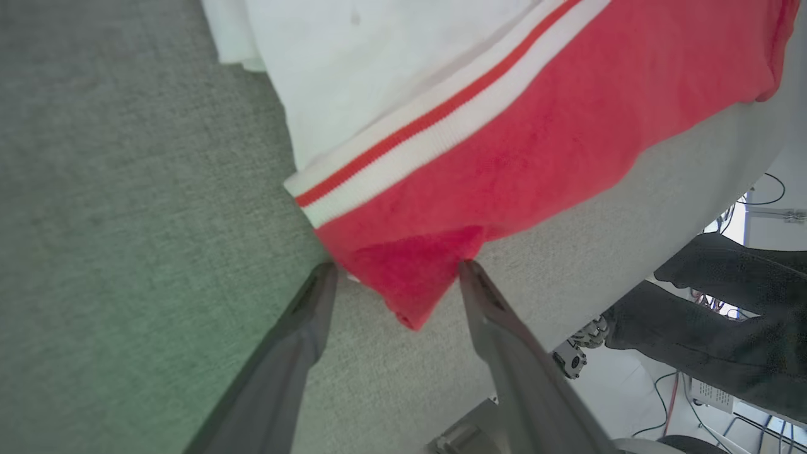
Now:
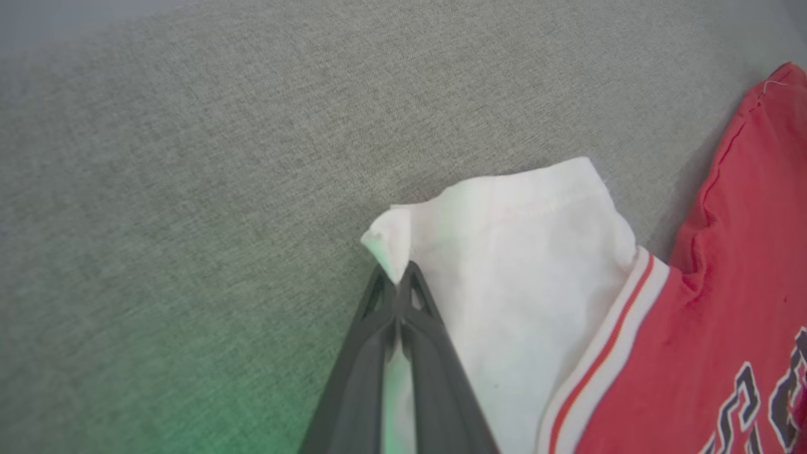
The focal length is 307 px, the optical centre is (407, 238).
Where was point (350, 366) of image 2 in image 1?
on the gripper
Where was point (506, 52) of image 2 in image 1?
out of view
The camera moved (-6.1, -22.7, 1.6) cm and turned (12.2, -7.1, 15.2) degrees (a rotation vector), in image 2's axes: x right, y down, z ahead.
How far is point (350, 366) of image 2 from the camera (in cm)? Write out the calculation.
In image 1: it moves with the camera, so can't triangulate
Estimated depth ≈ 6.6 cm
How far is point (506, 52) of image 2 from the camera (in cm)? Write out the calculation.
In image 1: out of view, so can't triangulate
Estimated depth ≈ 15.2 cm
